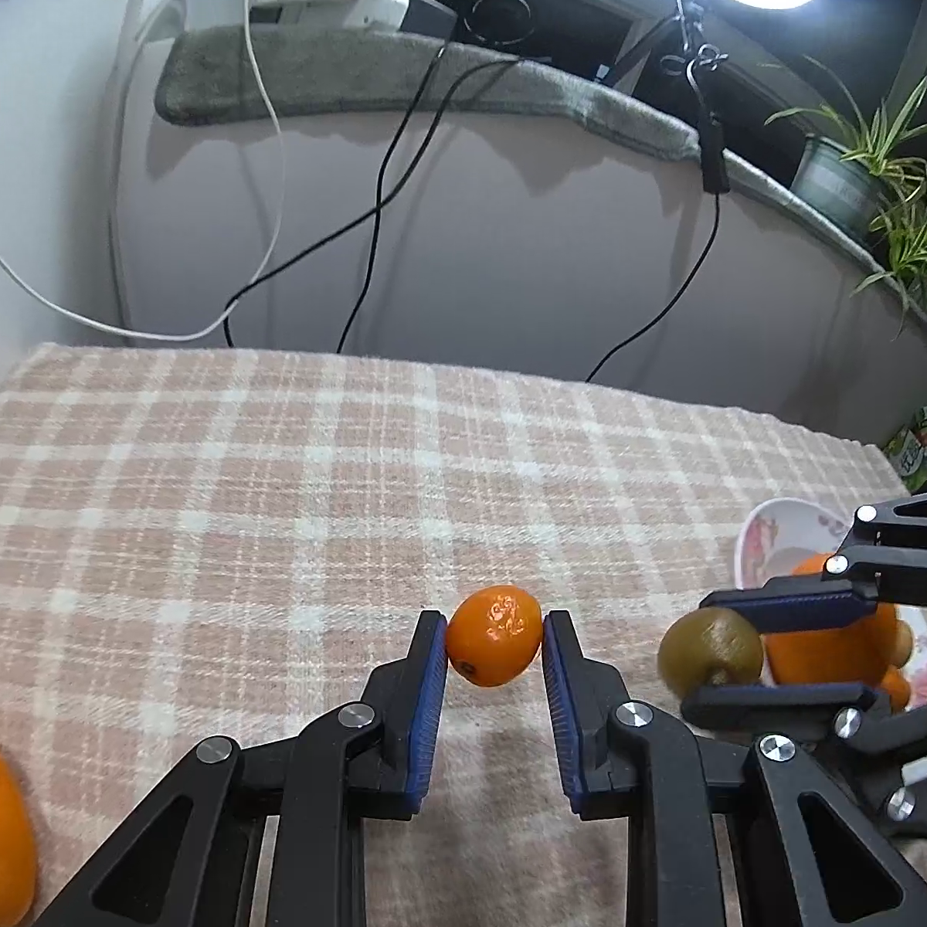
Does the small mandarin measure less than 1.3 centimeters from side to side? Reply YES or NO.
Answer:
NO
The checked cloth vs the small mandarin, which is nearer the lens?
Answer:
the small mandarin
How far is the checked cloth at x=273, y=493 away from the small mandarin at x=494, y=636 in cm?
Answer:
about 11.4 centimeters
